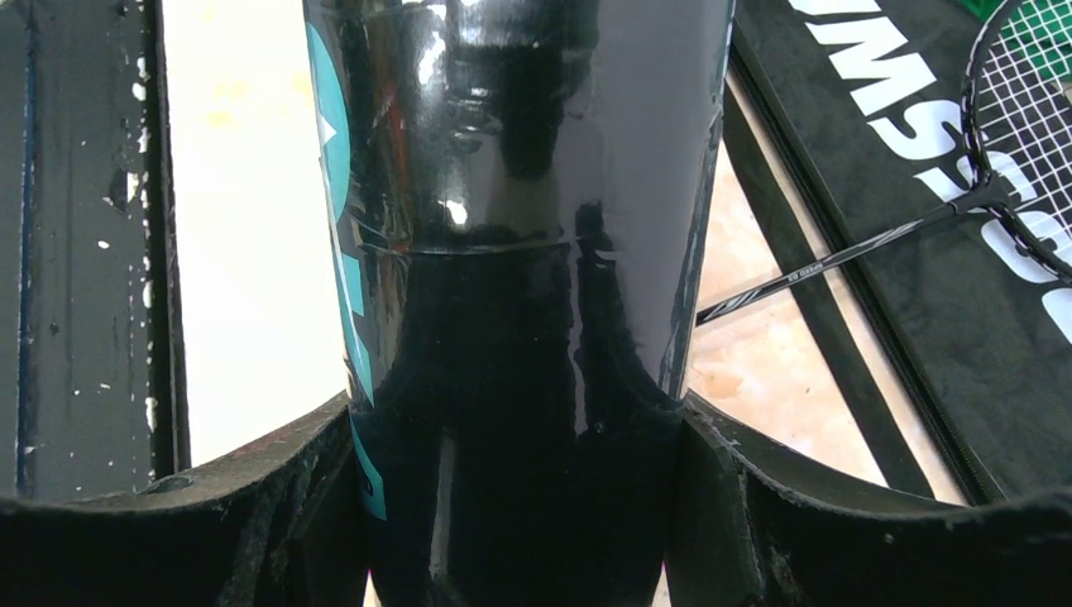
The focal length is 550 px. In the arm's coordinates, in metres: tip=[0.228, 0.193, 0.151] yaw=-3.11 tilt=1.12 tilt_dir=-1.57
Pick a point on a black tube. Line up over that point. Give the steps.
Black tube: at (522, 113)
Going straight down, the gripper lands at: (521, 382)
Offset right in the picture ≈ -0.003 m
Offset up in the picture ≈ 0.019 m
Picture right, in the arm's axes = (cos(yaw), sin(yaw)) = (cos(-3.11), sin(-3.11)) = (-1.000, -0.032)
Picture up, in the arm's axes = (-sin(yaw), cos(yaw)) = (0.032, -1.000)
Move = offset right × picture right + offset up × picture up = -0.003 × (-1.000, -0.032) + 0.019 × (0.032, -1.000) = (0.004, -0.019) m
Target = tip + move = (0.228, 0.193) + (0.004, -0.019) = (0.232, 0.174) m
Distance to move = √(0.004² + (-0.019)²) = 0.019 m
Lined up before moving (within 0.02 m)? 0.019 < 0.02, so yes
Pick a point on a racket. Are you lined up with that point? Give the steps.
Racket: at (1014, 100)
Going straight down, the gripper lands at: (521, 382)
Offset right in the picture ≈ 0.288 m
Offset up in the picture ≈ 0.176 m
Picture right, in the arm's axes = (cos(yaw), sin(yaw)) = (cos(-3.11), sin(-3.11)) = (-1.000, -0.032)
Picture up, in the arm's axes = (-sin(yaw), cos(yaw)) = (0.032, -1.000)
Move = offset right × picture right + offset up × picture up = 0.288 × (-1.000, -0.032) + 0.176 × (0.032, -1.000) = (-0.282, -0.185) m
Target = tip + move = (0.228, 0.193) + (-0.282, -0.185) = (-0.054, 0.008) m
Distance to move = √((-0.282)² + (-0.185)²) = 0.337 m
Lined up (within 0.02 m)? 0.337 ≥ 0.02, so no
